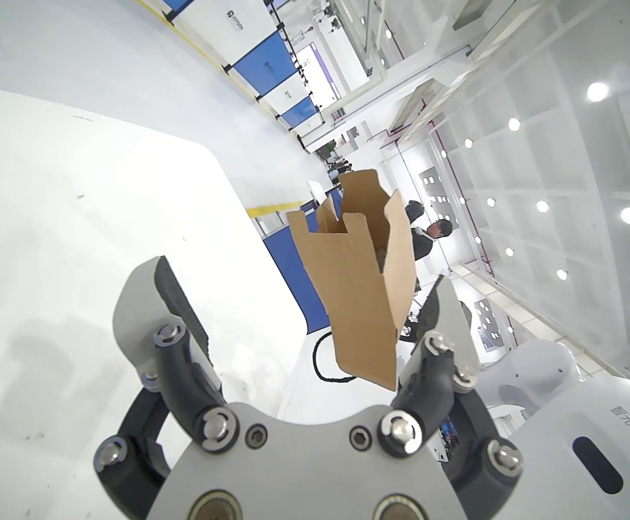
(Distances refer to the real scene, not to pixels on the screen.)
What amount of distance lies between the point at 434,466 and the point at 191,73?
355.4 centimetres

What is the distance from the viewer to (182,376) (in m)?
0.069

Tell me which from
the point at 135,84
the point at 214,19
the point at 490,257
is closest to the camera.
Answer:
the point at 135,84

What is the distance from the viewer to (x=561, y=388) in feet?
1.274

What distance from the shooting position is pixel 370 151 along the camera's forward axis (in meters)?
7.622

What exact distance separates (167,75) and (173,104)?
1.290ft

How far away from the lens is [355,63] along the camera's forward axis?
6.211 m

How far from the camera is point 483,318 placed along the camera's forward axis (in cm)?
701.0

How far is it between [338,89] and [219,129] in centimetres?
514.0

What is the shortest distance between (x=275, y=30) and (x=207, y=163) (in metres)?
4.439

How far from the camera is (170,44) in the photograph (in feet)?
7.876

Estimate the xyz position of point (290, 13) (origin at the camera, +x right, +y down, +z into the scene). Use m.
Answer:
(-0.504, -5.215, 4.987)

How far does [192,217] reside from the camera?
18.66 inches

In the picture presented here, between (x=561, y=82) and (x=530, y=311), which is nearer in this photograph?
(x=561, y=82)

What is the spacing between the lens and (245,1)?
298.8 centimetres

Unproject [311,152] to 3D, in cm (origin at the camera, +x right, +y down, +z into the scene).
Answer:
(-8.7, -307.5, 707.5)

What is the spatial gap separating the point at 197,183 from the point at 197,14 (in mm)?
3859

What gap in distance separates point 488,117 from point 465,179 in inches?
73.78

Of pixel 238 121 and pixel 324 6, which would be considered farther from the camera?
pixel 324 6

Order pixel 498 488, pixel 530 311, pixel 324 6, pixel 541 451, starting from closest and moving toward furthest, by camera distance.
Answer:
pixel 498 488
pixel 541 451
pixel 324 6
pixel 530 311

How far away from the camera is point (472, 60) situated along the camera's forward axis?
502.3cm

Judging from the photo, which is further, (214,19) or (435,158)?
(435,158)

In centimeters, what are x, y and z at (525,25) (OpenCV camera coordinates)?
(361.7, -401.1, 386.8)
